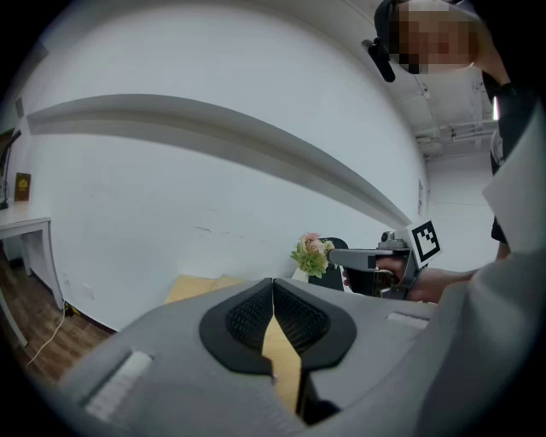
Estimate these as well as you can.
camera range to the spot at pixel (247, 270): 67 cm
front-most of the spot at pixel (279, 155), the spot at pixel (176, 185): the spot at pixel (176, 185)
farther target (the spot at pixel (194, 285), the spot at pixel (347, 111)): the spot at pixel (347, 111)
